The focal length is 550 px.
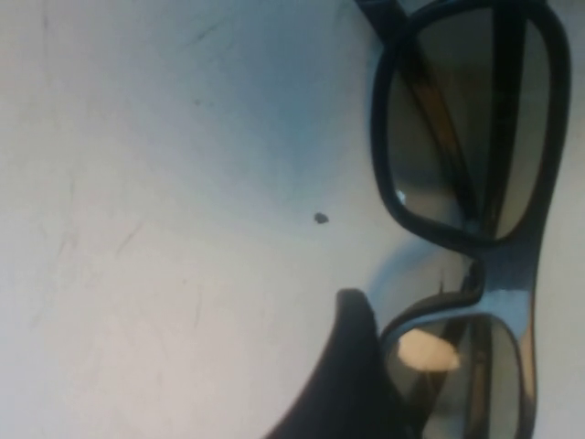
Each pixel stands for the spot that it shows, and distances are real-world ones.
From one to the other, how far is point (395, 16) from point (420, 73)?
0.02 metres

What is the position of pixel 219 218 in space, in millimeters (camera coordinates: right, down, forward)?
(-20, -4, 157)

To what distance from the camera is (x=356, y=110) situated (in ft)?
0.52

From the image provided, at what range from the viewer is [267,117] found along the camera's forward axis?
152 millimetres

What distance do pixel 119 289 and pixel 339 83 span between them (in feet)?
0.28

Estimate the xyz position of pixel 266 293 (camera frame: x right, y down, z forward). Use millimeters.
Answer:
(-7, 19, 167)

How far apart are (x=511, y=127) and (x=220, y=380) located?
0.386ft

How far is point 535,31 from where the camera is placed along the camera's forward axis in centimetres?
16.2

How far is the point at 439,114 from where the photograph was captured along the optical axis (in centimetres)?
16.3

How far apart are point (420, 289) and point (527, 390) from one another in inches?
1.69

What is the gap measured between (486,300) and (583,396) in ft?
0.30

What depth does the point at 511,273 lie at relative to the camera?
5.91 inches

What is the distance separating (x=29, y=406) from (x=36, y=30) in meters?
0.10

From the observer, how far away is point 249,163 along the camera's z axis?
15.5 centimetres

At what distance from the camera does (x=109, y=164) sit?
0.15 metres

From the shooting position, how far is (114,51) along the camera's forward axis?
139mm

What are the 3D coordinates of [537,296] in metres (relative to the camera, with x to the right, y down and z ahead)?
(0.084, 0.022, 0.191)

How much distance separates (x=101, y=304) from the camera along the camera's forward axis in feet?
0.51
